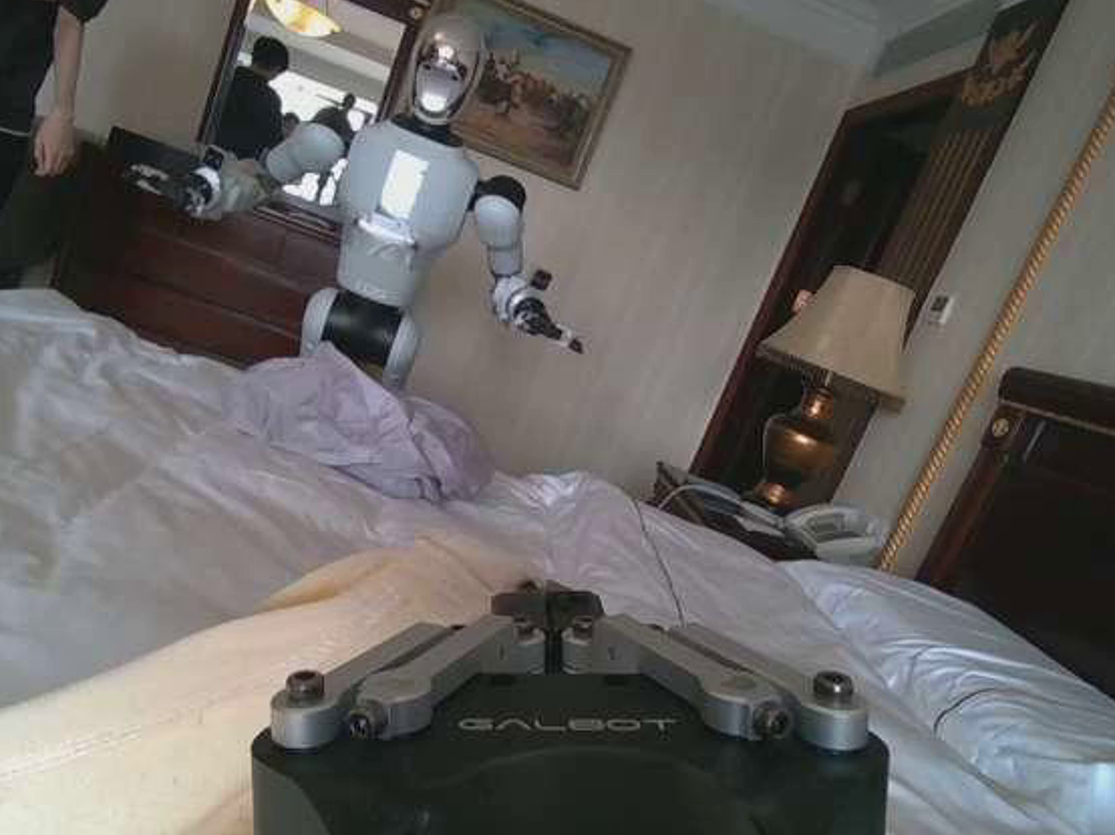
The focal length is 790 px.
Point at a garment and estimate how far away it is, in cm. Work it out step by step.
Pixel: (250, 127)
Edges: (224, 106), (280, 122)
Span in the image = sqrt((280 - 224)^2 + (122 - 106)^2) = 58 px
True span: about 23.0 cm
Distance = focal length * true span / span in the image = 790 * 23.0 / 58 = 313.3 cm
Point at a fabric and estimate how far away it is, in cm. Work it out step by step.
Pixel: (312, 407)
Edges: (248, 372), (491, 474)
Span in the image = sqrt((491 - 248)^2 + (474 - 372)^2) = 264 px
True span: about 44.5 cm
Distance = focal length * true span / span in the image = 790 * 44.5 / 264 = 133.2 cm
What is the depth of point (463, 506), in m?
1.31
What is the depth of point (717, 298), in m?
3.52
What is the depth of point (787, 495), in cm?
232.4
